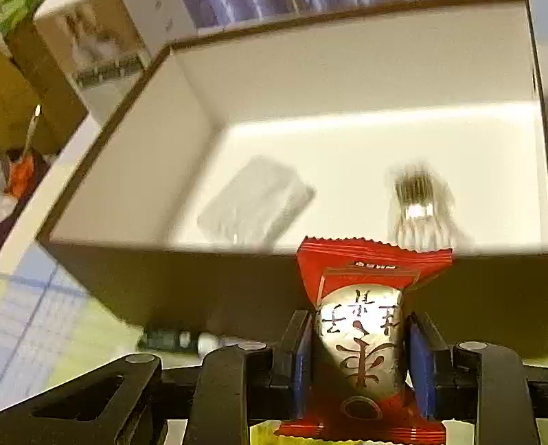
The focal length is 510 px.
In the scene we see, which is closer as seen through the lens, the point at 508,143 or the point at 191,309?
the point at 191,309

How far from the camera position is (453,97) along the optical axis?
1.404ft

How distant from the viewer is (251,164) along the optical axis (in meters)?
0.448

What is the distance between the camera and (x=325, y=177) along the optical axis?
0.446m

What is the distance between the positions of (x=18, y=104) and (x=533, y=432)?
1.364 m

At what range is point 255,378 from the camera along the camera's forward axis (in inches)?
3.76

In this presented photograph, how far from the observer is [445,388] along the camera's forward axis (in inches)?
3.60

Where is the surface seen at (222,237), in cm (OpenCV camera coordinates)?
(-4.2, 1.3, 41.7)

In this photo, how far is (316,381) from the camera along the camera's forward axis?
0.411ft

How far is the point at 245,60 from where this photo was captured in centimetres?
46.8

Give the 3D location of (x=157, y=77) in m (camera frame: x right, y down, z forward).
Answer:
(-0.114, -0.135, 0.471)

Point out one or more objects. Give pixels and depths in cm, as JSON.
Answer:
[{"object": "red wrapped candy", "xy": [366, 336], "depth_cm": 12.4}]

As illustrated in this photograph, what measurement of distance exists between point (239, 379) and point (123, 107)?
1.286ft

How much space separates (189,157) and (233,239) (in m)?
0.140

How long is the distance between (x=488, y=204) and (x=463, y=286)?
0.512ft

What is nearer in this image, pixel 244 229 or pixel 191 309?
pixel 191 309

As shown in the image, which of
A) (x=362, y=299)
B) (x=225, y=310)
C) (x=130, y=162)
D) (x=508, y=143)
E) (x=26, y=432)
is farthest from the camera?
(x=130, y=162)

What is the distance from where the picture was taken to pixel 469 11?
35.5 cm
